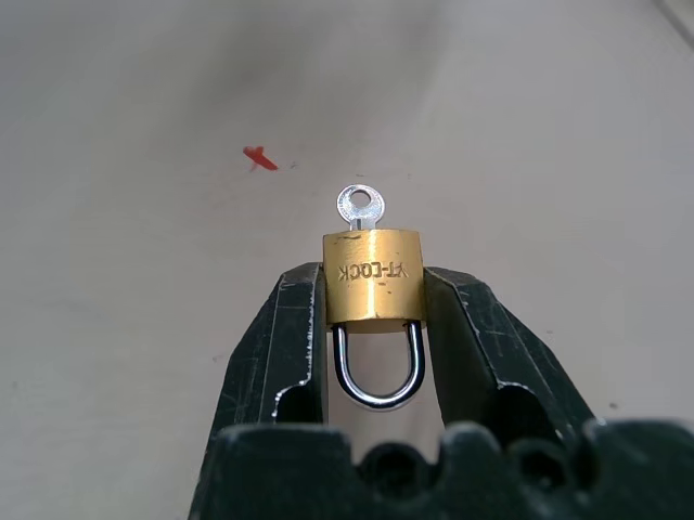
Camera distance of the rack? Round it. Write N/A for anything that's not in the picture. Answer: N/A
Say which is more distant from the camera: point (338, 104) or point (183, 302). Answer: Point (338, 104).
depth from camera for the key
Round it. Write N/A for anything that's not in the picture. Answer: Approx. 11 centimetres.
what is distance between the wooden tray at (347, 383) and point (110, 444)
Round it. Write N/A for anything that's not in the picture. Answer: N/A
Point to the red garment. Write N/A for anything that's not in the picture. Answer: N/A
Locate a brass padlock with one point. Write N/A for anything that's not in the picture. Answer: (374, 277)
